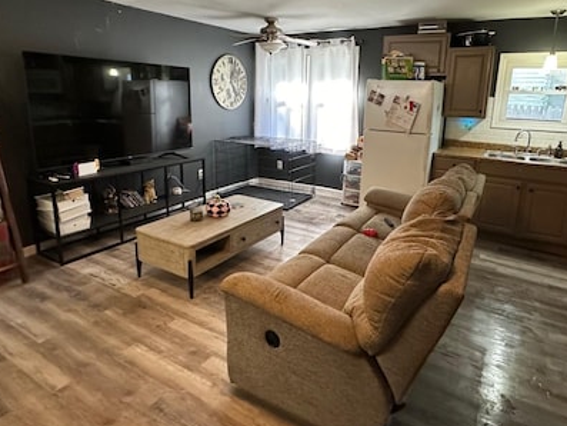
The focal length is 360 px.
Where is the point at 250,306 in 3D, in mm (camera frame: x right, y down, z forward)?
(-139, 408, 1708)

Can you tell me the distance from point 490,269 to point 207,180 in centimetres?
355

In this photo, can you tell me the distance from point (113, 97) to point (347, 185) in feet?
9.39

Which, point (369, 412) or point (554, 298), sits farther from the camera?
point (554, 298)

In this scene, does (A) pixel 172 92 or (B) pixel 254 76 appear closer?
(A) pixel 172 92

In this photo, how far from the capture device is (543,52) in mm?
3377

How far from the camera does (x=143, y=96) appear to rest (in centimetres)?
363

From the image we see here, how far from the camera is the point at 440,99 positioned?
3.67 m

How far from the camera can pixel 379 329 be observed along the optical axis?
1.36 m

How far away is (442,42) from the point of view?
3.60 metres

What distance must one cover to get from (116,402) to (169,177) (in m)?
2.71

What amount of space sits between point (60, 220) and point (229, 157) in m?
2.52

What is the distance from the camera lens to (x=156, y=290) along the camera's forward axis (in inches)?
112

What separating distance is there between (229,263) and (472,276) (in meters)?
2.07

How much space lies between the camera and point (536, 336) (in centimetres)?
229

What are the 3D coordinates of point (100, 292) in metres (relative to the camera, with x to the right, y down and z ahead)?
(-1.31, 0.55, 2.83)

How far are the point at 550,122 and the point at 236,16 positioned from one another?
3.58m

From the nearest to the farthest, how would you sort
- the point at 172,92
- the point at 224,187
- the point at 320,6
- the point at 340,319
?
the point at 340,319 < the point at 320,6 < the point at 172,92 < the point at 224,187

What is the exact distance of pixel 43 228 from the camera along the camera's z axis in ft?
10.8

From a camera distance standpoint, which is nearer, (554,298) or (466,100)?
(554,298)

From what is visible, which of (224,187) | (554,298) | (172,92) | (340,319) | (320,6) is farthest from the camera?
(224,187)

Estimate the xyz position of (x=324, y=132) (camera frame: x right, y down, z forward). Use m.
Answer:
(0.60, -1.17, 4.99)

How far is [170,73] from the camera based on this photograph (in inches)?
150
